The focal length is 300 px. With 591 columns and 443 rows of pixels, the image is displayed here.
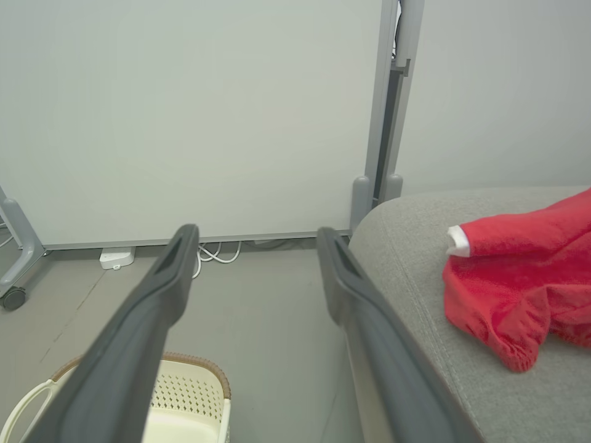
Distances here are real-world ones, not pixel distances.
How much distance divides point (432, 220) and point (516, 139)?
19.73 inches

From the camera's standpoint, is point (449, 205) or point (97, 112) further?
point (97, 112)

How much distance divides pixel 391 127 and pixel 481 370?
572 mm

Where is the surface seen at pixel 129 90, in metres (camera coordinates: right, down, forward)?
(-0.359, -0.284, 0.609)

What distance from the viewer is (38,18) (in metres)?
0.52

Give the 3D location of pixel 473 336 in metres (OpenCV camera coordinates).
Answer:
(0.148, 0.097, 0.267)

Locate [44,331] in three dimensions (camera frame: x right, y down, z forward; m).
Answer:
(-0.611, 0.272, 0.657)

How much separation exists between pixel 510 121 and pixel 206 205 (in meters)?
0.74

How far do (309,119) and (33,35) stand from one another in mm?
599

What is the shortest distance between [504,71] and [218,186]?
2.195ft

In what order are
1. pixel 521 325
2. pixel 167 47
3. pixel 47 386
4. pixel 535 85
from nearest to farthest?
pixel 521 325
pixel 47 386
pixel 167 47
pixel 535 85

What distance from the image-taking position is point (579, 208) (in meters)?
0.26

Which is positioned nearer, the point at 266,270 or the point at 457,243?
the point at 457,243

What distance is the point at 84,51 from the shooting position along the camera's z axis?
0.56 m

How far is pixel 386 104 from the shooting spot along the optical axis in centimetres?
68.6

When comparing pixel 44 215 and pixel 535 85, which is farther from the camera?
pixel 44 215

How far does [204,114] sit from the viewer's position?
2.139 feet

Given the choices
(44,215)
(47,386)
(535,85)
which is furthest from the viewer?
(44,215)

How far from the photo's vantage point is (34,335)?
651 mm

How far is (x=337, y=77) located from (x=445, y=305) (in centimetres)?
51.5

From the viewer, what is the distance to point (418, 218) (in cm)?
42.1

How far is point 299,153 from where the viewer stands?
2.374 ft

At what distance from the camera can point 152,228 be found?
2.667 feet
